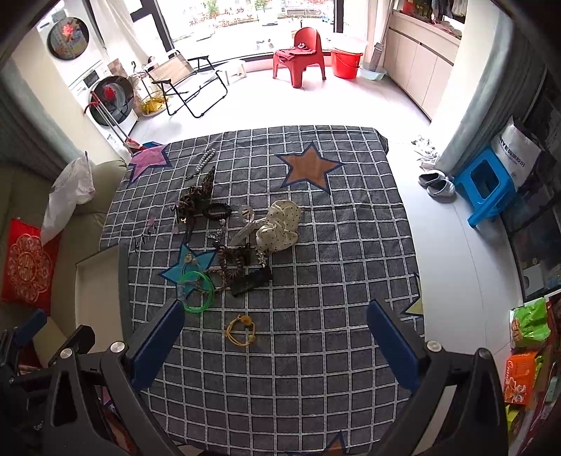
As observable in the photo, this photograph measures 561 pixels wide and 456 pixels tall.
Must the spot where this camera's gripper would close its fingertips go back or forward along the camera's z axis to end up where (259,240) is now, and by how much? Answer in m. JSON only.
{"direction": "forward", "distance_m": 0.225}

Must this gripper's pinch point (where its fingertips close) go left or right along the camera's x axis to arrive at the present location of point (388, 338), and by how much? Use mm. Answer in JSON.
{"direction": "right", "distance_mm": 50}

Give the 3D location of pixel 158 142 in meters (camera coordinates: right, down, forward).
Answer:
(-0.947, -0.790, 1.441)

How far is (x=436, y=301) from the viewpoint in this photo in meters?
0.788

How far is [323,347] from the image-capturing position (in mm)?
316

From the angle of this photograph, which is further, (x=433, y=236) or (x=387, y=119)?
(x=387, y=119)

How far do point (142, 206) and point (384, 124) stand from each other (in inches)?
62.44

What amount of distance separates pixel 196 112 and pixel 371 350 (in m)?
1.924

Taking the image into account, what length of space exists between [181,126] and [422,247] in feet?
6.214

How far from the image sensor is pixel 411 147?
1164mm

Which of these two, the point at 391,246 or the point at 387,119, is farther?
the point at 387,119

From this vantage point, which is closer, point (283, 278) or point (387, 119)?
point (283, 278)

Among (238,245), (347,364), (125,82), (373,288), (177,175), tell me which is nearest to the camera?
(347,364)

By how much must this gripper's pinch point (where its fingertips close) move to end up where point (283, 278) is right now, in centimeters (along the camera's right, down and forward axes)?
(1.4, 3.0, 24.0)

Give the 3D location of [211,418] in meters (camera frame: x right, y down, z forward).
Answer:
(-0.114, 0.321, 0.276)

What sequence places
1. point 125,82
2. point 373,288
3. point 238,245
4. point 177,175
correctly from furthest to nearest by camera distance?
point 125,82
point 177,175
point 238,245
point 373,288

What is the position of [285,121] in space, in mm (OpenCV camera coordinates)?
(72, -823, 1342)

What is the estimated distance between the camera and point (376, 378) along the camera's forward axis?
281 millimetres

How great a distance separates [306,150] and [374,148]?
176mm

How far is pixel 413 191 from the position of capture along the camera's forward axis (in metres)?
1.033

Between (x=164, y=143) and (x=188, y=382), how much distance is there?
1671 mm

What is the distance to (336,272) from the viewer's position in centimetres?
36.3

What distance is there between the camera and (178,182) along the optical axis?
485 millimetres

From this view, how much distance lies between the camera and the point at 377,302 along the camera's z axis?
98mm

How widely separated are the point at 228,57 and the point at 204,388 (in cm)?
268.5

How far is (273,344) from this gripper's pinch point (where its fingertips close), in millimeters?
239

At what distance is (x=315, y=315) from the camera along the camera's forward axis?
33.8 centimetres
